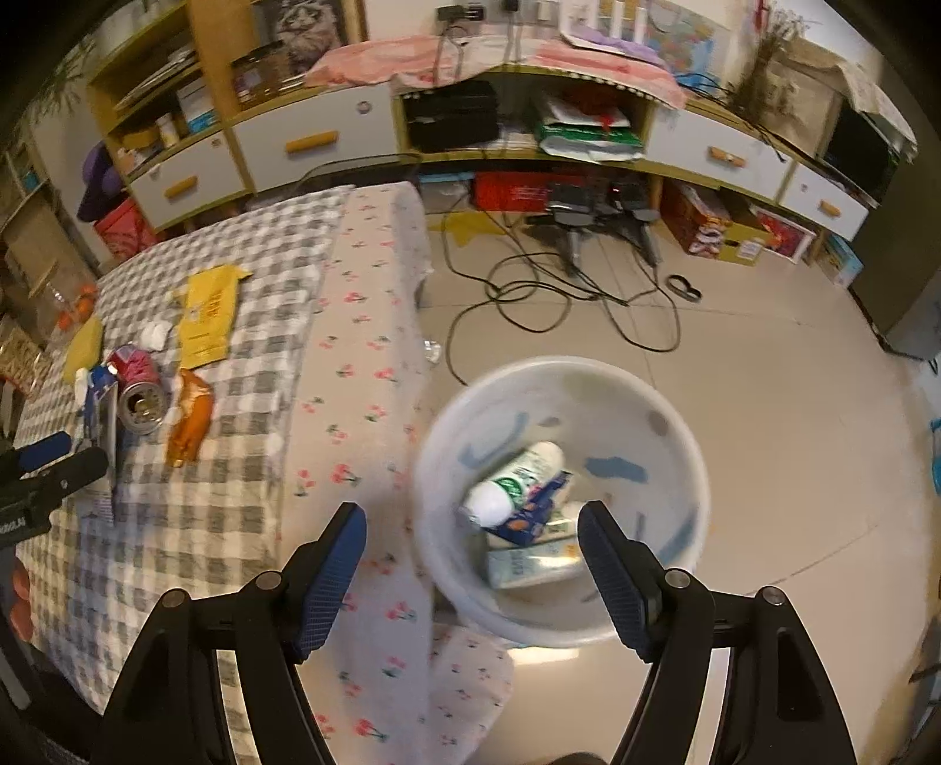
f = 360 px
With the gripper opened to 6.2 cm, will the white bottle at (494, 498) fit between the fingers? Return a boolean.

true

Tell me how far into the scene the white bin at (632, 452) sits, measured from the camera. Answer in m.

Roughly 0.270 m from the viewpoint.

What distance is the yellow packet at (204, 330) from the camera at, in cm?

The camera is 24.1 cm from the yellow packet at (204, 330).

